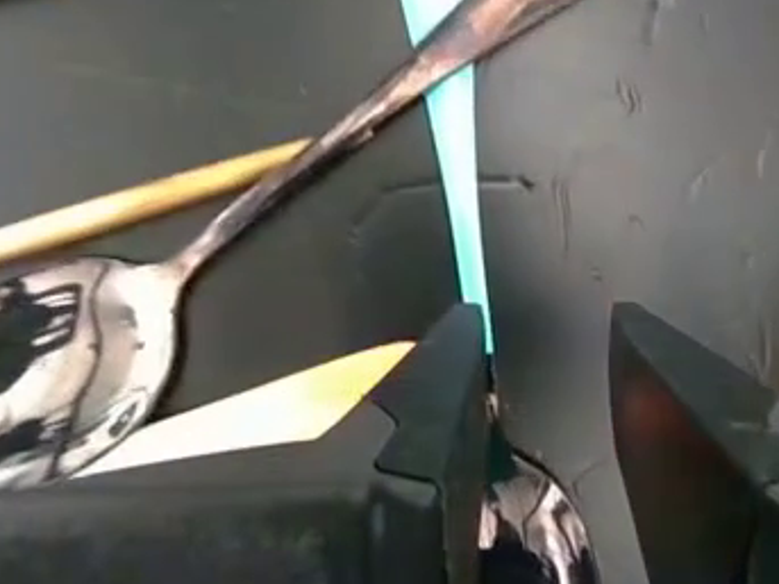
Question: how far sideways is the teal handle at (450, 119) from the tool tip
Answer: Left: 14 mm

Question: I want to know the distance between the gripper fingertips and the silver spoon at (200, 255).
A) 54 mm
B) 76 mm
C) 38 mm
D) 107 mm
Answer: B) 76 mm

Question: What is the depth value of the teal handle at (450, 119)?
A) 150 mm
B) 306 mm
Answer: A) 150 mm

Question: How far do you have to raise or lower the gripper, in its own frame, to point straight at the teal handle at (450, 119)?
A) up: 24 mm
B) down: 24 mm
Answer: A) up: 24 mm

